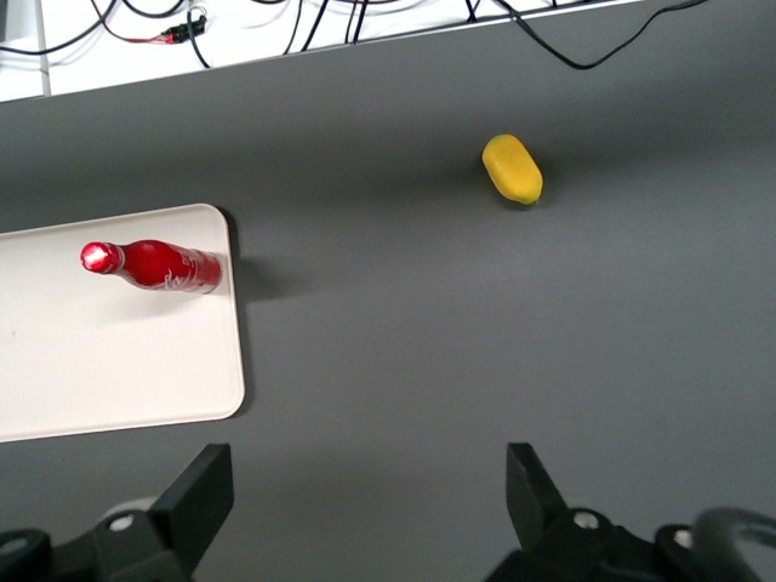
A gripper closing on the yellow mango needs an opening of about 4.8 cm.
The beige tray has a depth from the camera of 59.2 cm.
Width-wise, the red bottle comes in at 4.9 cm.
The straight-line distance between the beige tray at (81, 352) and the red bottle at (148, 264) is 23.8 cm.
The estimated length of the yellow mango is 8.6 cm.
